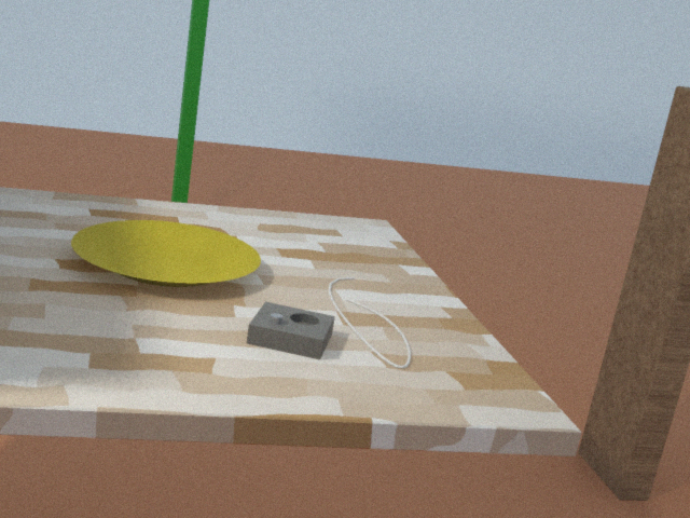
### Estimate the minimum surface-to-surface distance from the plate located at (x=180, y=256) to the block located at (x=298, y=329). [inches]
2.7

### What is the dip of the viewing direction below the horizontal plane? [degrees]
18

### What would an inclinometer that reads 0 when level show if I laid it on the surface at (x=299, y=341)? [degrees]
89

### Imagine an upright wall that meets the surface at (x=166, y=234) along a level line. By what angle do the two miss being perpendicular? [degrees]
23

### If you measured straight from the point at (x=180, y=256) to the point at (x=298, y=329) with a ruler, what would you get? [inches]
11.3

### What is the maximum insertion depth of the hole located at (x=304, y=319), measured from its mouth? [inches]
0.4

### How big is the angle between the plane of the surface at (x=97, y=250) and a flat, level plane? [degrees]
22

